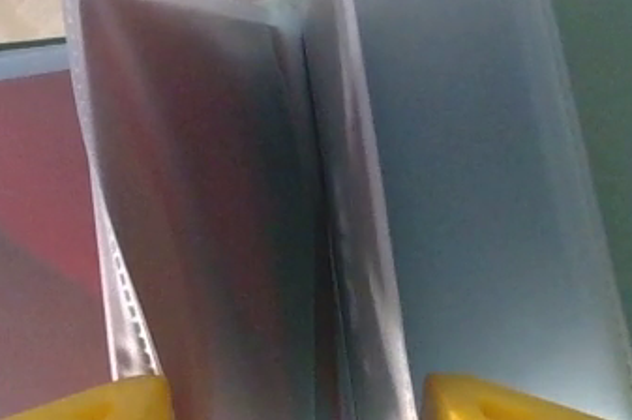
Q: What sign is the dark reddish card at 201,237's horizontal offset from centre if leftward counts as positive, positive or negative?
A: Positive.
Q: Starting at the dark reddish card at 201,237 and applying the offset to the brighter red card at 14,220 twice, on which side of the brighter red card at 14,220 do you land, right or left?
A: Left.
